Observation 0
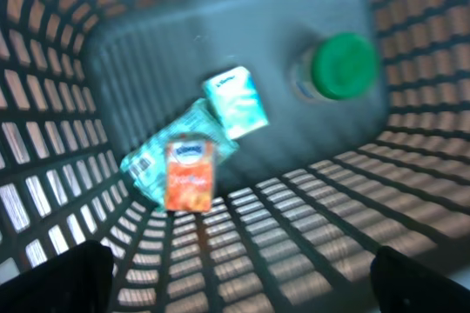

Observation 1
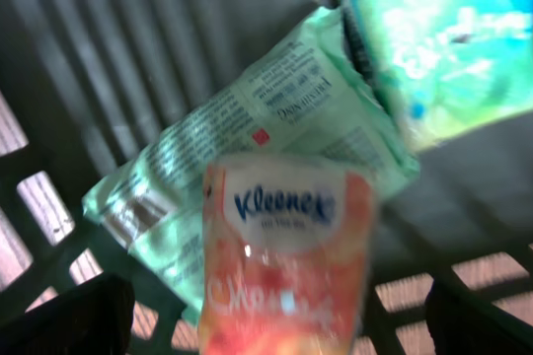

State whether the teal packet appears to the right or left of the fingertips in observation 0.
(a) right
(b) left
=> b
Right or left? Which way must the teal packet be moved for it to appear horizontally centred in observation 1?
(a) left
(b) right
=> a
